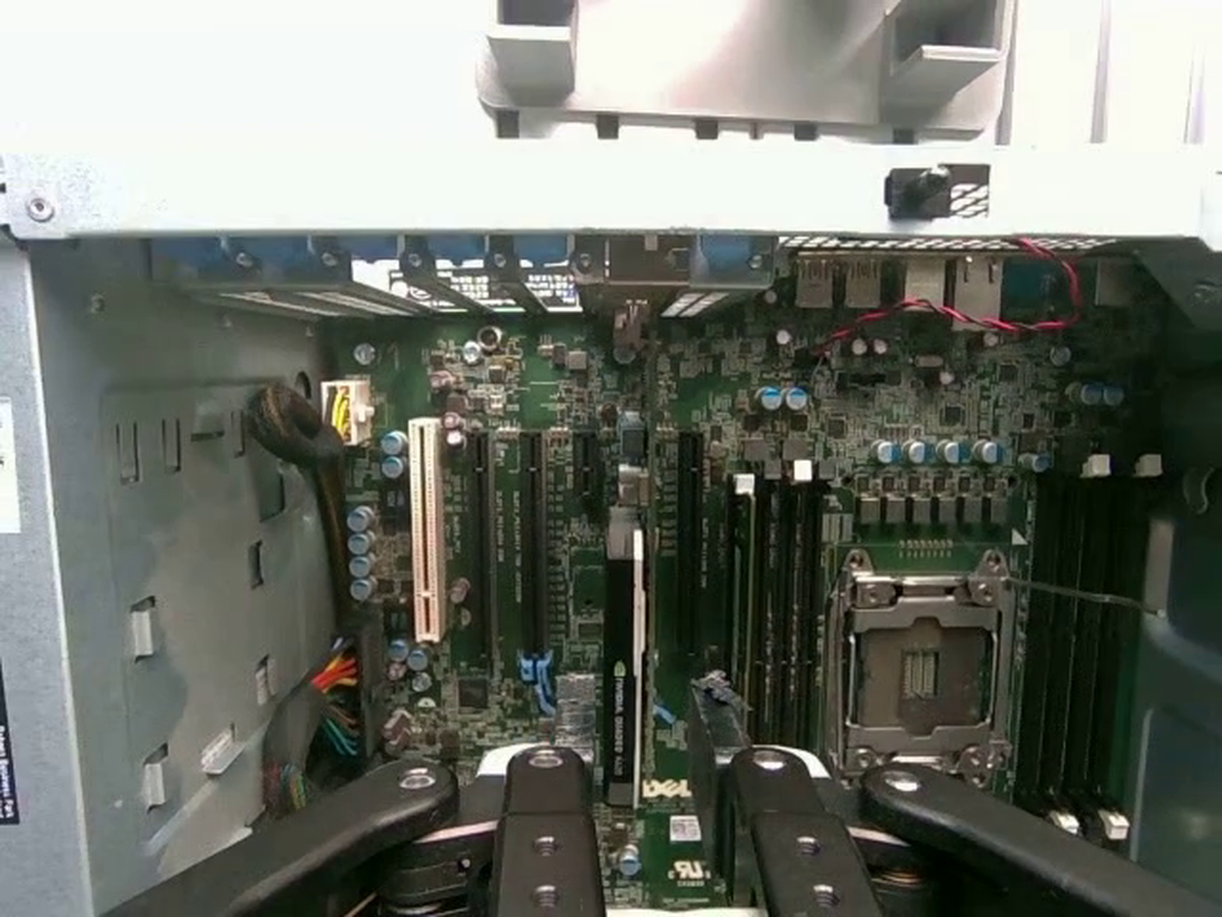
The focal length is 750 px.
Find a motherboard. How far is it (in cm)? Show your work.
Location: (757, 497)
Endpoints: (386, 632), (1128, 530)
Span in pixels = √((1128 - 386)² + (632 - 530)²) = 749 px
Actual span ≈ 30.0 cm
Distance from the camera = focal length × actual span / span in pixels = 750 × 30.0 / 749 = 30.0 cm
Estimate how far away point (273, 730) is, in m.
0.24
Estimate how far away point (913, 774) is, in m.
0.10
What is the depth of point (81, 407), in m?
0.16
